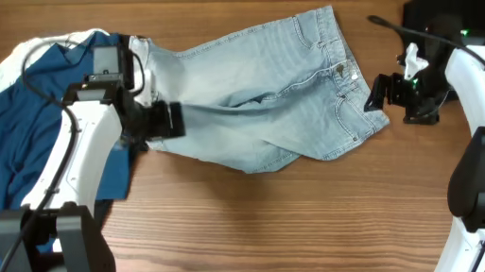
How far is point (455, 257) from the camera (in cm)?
60.3
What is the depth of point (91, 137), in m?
0.52
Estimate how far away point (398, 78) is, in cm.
82.2
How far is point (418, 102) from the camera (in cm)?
79.4
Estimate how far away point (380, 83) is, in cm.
83.2
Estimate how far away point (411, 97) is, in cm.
79.6
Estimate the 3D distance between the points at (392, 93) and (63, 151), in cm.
57.5
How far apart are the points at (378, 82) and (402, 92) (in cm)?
4.8
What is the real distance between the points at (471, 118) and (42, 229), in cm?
54.9
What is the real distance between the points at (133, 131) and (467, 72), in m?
0.52
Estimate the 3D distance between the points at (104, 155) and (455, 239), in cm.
48.4
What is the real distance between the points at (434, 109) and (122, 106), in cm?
57.2
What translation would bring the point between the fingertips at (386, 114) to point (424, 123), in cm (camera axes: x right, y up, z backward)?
6.1, -2.4, 5.2
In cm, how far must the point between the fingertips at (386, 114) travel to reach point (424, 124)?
8.7
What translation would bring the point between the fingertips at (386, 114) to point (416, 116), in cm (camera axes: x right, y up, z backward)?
3.6, -1.4, 8.3
